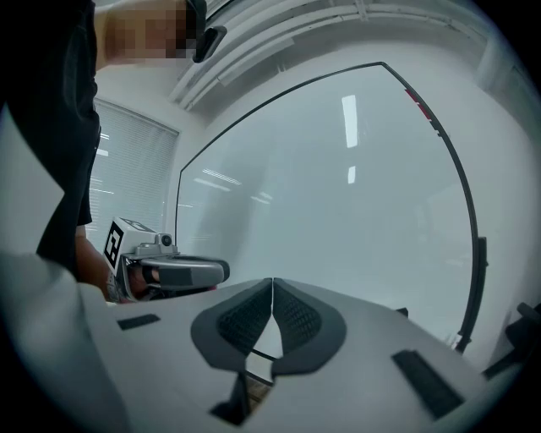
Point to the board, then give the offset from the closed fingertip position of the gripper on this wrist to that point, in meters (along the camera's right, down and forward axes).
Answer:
(338, 212), offset (0.148, -0.061, 0.148)

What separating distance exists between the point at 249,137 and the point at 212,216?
0.338m

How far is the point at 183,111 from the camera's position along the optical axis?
3.479ft

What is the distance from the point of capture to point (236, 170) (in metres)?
0.438

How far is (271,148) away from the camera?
0.364 metres

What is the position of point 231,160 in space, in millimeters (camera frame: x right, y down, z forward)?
(-162, -219, 462)

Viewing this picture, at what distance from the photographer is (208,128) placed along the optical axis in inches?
51.72

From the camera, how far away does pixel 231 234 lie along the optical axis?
16.51 inches

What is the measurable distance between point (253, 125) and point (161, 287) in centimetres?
53.4

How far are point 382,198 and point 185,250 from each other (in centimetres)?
83.8

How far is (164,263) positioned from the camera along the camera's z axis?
0.355 feet

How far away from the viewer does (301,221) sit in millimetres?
298

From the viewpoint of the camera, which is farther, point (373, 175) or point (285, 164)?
point (285, 164)

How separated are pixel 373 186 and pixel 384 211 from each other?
55 millimetres

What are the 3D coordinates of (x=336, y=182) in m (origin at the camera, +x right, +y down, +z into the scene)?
(0.141, -0.076, 0.262)

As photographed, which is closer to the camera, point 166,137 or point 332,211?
point 332,211

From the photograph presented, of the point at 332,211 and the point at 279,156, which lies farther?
the point at 279,156

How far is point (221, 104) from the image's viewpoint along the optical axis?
1260 mm
